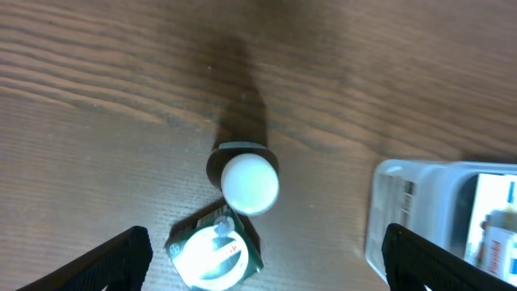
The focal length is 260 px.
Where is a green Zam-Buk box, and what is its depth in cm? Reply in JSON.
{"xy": [214, 255], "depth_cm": 22.3}
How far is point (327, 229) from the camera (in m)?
0.262
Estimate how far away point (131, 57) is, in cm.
22.6
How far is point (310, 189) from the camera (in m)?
0.257
